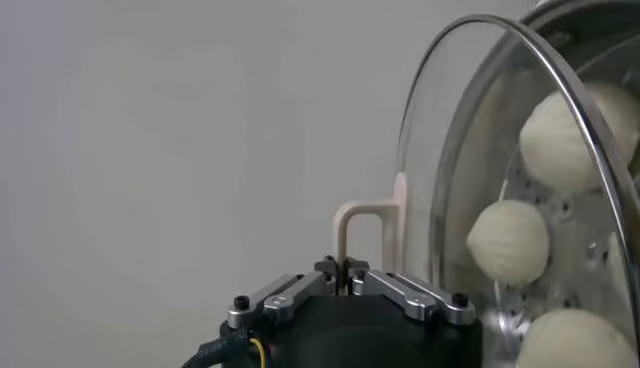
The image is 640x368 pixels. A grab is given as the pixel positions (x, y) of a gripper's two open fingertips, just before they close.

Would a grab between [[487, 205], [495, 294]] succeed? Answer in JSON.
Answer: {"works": false, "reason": "slips"}

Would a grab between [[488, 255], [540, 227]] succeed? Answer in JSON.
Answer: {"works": true}

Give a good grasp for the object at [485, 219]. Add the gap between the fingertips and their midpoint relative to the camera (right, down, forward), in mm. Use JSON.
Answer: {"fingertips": [[501, 197], [511, 292]], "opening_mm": 88, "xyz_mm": [169, 52, 301]}

